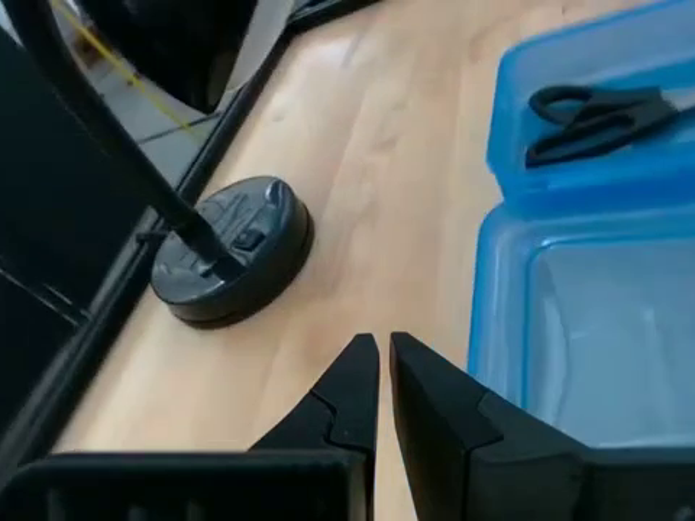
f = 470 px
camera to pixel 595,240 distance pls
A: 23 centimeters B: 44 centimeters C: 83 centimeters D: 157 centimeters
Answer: A
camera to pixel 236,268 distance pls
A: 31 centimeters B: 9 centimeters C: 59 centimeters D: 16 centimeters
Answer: A
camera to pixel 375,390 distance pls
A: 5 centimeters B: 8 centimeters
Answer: B
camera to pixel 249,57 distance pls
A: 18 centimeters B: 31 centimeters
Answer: A
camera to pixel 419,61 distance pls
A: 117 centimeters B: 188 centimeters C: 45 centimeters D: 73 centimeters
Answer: C
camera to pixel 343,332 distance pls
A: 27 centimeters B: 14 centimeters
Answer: A
